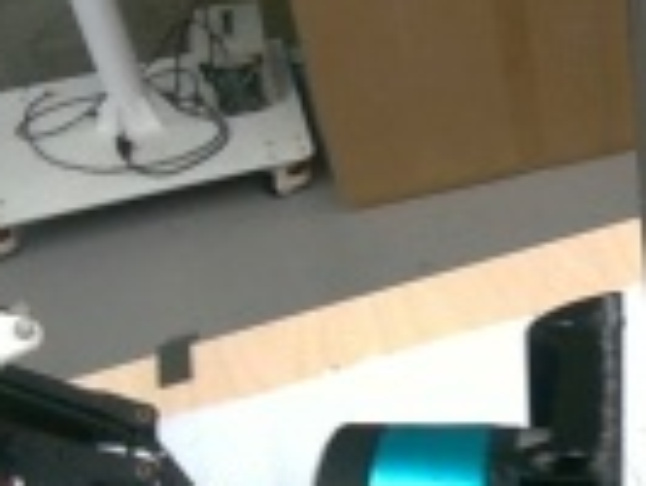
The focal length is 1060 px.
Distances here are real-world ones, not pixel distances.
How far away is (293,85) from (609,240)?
5.764 feet

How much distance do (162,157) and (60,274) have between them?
0.312 meters

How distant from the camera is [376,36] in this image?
77.14 inches

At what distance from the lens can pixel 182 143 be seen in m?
2.303

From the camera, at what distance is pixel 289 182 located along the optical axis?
2195 millimetres

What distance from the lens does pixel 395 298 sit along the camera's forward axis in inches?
28.68

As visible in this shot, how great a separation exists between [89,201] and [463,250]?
73.0 centimetres

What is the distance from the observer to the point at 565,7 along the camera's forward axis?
1.954 meters

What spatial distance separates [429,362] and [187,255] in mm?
1483

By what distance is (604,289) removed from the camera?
68.0 centimetres

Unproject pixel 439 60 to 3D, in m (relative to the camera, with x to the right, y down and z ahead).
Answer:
(0.217, -0.333, 1.985)

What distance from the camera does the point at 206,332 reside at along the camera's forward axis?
1.863 meters

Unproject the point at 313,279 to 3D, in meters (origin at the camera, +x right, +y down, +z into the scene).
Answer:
(-0.010, 0.066, 1.926)

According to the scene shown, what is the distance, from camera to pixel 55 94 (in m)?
2.667

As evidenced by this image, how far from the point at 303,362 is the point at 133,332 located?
1.258m

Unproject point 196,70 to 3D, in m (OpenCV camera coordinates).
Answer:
(-0.252, -0.367, 2.473)

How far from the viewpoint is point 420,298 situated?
0.721 meters
